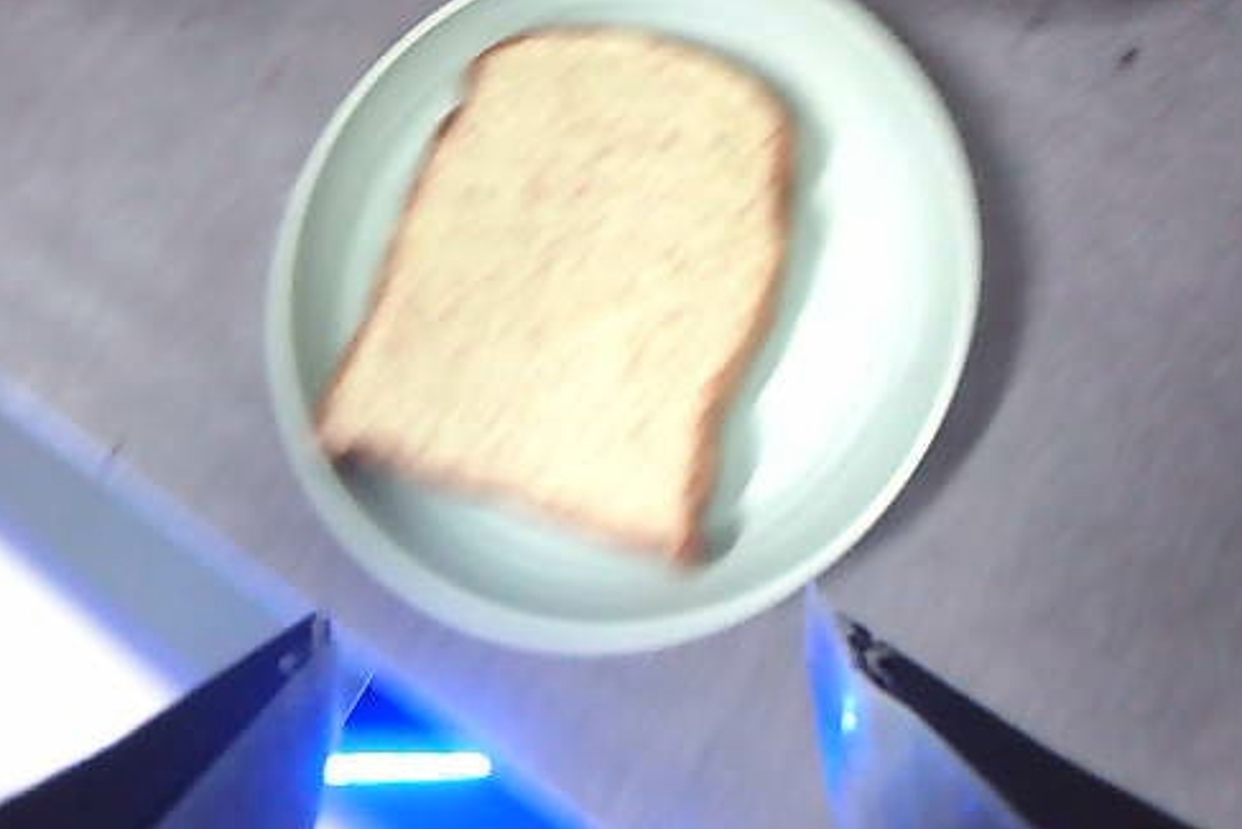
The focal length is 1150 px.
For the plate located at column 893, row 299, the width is 202 mm.
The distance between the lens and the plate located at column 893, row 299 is 302 mm.
